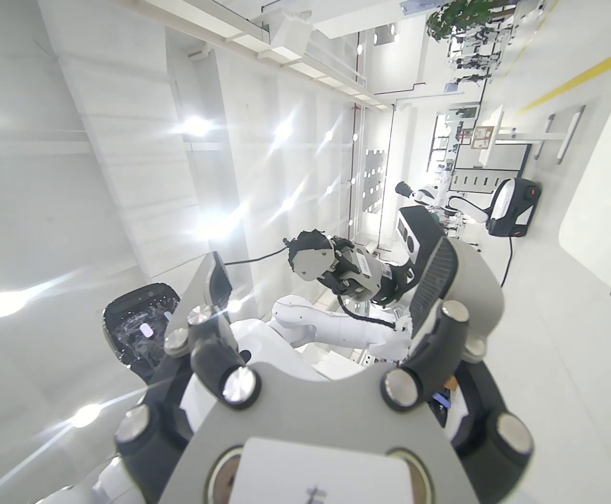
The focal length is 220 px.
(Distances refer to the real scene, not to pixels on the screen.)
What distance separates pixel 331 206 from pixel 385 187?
2186 millimetres

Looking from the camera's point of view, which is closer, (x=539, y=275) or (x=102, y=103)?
(x=539, y=275)

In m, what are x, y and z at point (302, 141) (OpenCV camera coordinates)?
(-0.615, -2.754, 6.229)

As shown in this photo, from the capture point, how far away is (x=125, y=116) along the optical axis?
3.467 m

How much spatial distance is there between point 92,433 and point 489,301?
572.6 centimetres

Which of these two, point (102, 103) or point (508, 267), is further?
point (102, 103)

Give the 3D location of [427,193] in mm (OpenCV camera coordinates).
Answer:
(1319, -534, 2682)

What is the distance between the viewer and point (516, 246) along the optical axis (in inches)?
97.88

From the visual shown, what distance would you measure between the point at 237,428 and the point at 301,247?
19.7 cm

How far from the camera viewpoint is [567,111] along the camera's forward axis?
199.5cm

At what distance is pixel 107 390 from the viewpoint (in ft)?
11.741

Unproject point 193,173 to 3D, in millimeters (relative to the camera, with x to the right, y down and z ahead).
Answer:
(-2735, -1312, 4432)

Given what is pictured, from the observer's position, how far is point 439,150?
22.417ft

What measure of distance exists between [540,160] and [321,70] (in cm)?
517.4

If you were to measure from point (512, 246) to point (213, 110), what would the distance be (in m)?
5.745

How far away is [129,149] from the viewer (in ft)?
11.744

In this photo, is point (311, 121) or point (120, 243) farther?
point (311, 121)

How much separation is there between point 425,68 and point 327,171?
407.5 centimetres

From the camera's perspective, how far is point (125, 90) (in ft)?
11.200

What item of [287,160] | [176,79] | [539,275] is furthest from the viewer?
[287,160]

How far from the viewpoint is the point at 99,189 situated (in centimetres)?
360.1

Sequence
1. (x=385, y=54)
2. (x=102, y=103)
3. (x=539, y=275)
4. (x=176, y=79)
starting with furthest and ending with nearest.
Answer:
(x=385, y=54) > (x=176, y=79) > (x=102, y=103) > (x=539, y=275)

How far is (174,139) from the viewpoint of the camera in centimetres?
403.9
